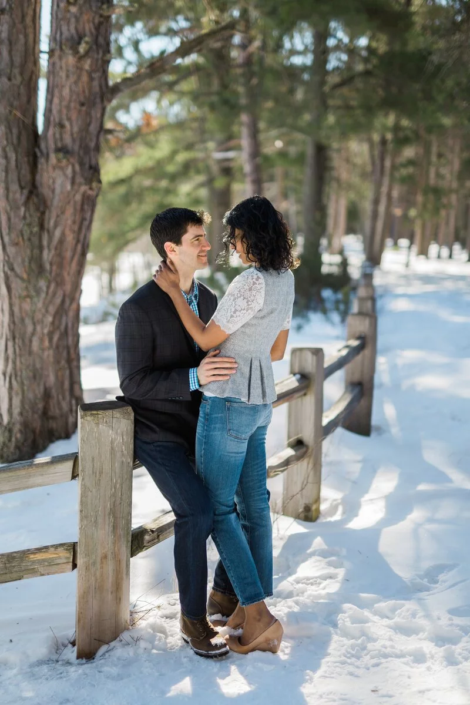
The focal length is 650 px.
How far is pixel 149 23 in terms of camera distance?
10.2 metres

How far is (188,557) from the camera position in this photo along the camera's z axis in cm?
277

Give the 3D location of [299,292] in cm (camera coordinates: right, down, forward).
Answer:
(122, -114, 1235)

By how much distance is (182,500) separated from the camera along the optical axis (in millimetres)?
2703

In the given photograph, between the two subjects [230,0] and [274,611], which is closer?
[274,611]

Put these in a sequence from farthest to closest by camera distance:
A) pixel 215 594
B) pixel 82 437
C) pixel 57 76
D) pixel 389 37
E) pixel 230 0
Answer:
pixel 389 37
pixel 230 0
pixel 57 76
pixel 215 594
pixel 82 437

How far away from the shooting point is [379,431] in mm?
6547

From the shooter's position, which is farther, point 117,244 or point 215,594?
point 117,244

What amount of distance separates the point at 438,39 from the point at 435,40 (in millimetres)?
214

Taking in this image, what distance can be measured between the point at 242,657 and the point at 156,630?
43 centimetres

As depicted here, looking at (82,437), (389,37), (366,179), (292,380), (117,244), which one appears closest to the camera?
(82,437)

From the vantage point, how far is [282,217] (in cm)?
279

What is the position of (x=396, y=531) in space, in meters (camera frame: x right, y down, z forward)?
(1.03, 1.14, 4.16)

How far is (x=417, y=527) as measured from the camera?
4.19 metres

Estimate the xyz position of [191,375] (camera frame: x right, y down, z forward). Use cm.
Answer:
(-19, 10, 277)

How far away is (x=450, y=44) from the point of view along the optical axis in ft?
29.1

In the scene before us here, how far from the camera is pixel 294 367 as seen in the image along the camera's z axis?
437 cm

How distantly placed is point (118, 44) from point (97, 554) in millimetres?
9837

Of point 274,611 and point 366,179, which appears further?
point 366,179

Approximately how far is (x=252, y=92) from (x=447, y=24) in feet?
15.6

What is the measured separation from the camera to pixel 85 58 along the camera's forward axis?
16.0 feet

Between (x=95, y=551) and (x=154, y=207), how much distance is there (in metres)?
17.6

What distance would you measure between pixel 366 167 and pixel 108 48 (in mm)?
26158
